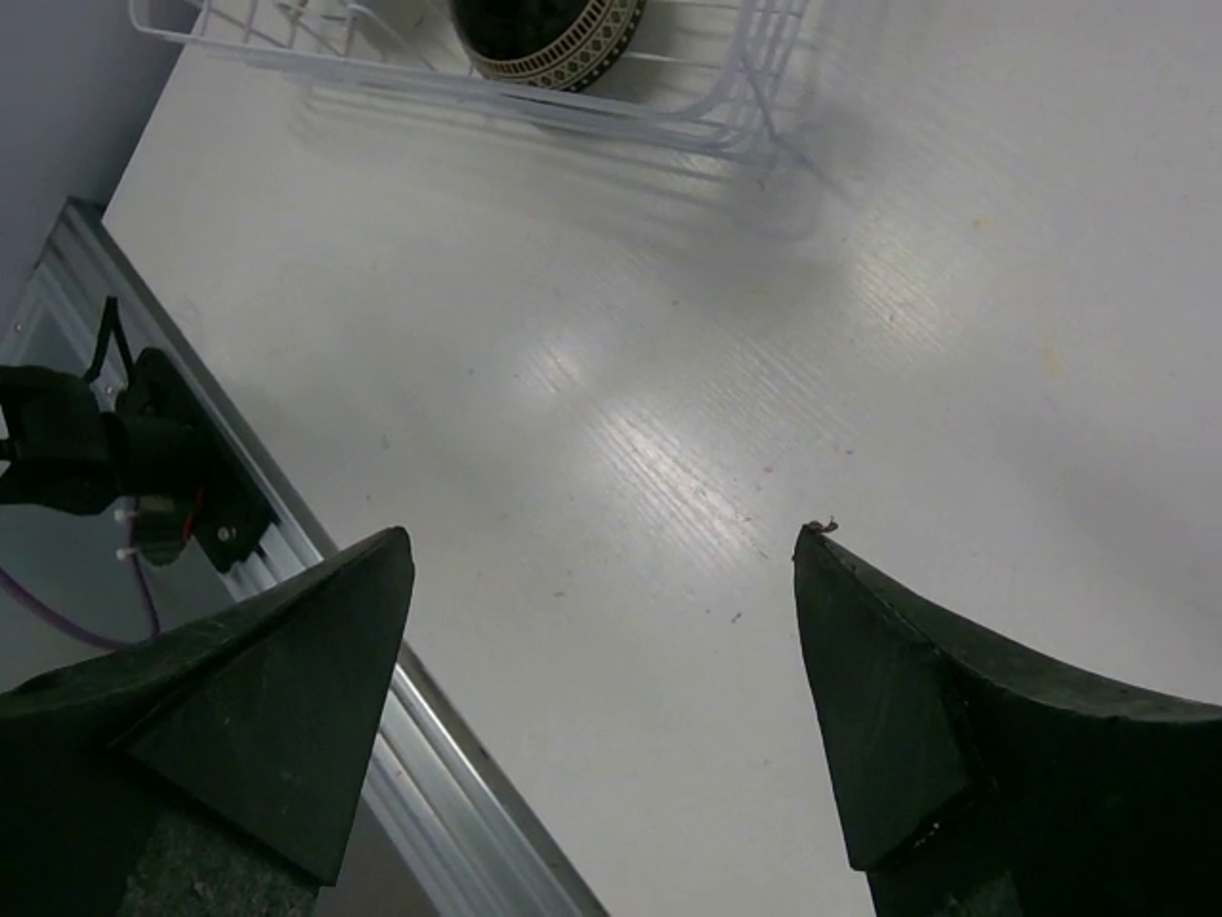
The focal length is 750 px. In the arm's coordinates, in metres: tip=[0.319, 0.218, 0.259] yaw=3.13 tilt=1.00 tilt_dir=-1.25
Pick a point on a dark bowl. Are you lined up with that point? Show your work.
Dark bowl: pixel (537, 42)
Spot straight below the gripper: (848, 514)
Error right in the image ~ -0.140 m
Error up in the image ~ 0.241 m
Image right, in the arm's axes = (cos(yaw), sin(yaw)) = (cos(3.13), sin(3.13)) = (-1.000, 0.012)
Image up, in the arm's axes = (-sin(yaw), cos(yaw)) = (-0.012, -1.000)
Move = error right * image right + error up * image up = -0.140 * (-1.000, 0.012) + 0.241 * (-0.012, -1.000) = (0.137, -0.243) m
New position = tip + move = (0.319, 0.218) + (0.137, -0.243) = (0.456, -0.025) m
Distance to move = sqrt(0.137**2 + (-0.243)**2) = 0.279 m
Lined up (within 0.02 m)? 0.279 >= 0.02, so no
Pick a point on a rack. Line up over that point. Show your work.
Rack: pixel (697, 81)
Spot straight below the gripper: (848, 514)
Error right in the image ~ -0.076 m
Error up in the image ~ 0.235 m
Image right, in the arm's axes = (cos(yaw), sin(yaw)) = (cos(3.13), sin(3.13)) = (-1.000, 0.012)
Image up, in the arm's axes = (-sin(yaw), cos(yaw)) = (-0.012, -1.000)
Move = error right * image right + error up * image up = -0.076 * (-1.000, 0.012) + 0.235 * (-0.012, -1.000) = (0.073, -0.236) m
New position = tip + move = (0.319, 0.218) + (0.073, -0.236) = (0.392, -0.018) m
Distance to move = sqrt(0.073**2 + (-0.236)**2) = 0.247 m
Already lined up (within 0.02 m)? 0.247 >= 0.02, so no
